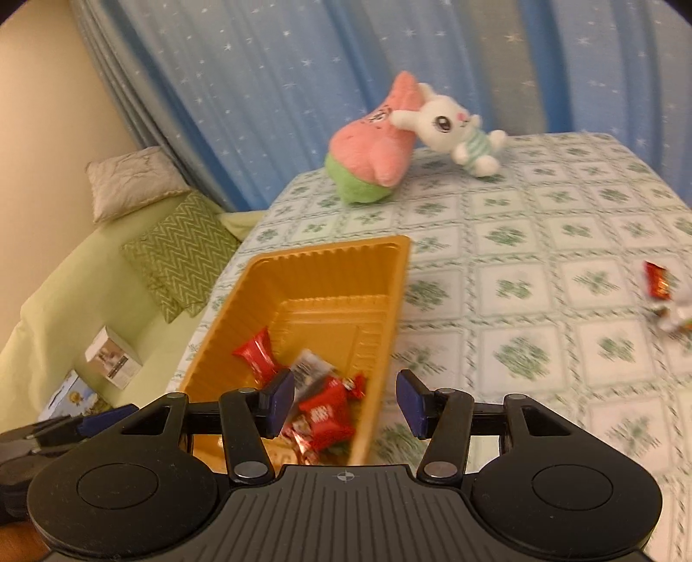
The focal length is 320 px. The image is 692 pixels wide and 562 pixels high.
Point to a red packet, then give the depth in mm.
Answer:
[327,415], 258 mm

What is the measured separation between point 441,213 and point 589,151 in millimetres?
364

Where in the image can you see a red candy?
(658, 279)

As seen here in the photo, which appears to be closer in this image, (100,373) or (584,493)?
(584,493)

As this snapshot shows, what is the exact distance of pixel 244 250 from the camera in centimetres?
58.4

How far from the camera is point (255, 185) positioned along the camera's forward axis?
1.273 m

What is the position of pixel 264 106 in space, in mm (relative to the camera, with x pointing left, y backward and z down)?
(265, -904, -636)

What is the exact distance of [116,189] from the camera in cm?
101.9

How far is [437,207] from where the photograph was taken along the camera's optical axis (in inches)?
18.23

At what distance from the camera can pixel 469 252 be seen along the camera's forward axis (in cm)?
37.4

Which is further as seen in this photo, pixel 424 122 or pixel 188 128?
pixel 188 128

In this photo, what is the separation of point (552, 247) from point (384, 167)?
0.256 meters

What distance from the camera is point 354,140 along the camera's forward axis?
476 mm

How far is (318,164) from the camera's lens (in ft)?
3.230

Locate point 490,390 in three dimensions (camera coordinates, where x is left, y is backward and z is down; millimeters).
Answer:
(-127, -253, 79)

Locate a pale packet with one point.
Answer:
(675,318)

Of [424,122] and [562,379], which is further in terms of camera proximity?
[424,122]

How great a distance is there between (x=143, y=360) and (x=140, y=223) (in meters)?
0.548

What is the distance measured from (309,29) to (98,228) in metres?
1.065

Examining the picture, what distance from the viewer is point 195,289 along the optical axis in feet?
3.724
